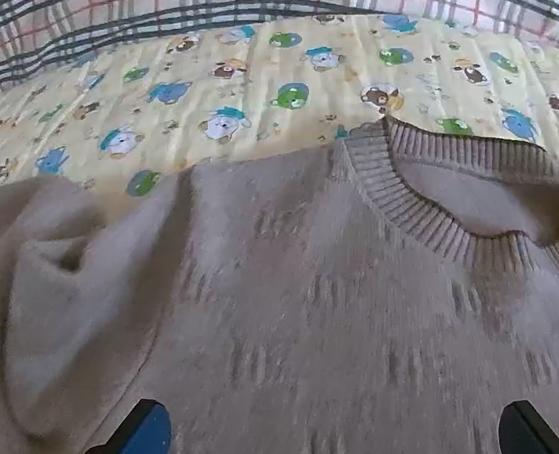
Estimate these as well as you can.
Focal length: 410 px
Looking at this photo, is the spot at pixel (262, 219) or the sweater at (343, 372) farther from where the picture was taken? spot at pixel (262, 219)
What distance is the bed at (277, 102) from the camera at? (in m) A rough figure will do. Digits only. 0.28
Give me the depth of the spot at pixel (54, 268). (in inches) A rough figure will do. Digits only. 6
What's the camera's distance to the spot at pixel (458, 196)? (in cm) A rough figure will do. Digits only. 22
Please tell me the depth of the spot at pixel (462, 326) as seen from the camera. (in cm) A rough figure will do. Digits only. 17
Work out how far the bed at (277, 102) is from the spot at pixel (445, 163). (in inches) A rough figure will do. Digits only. 5
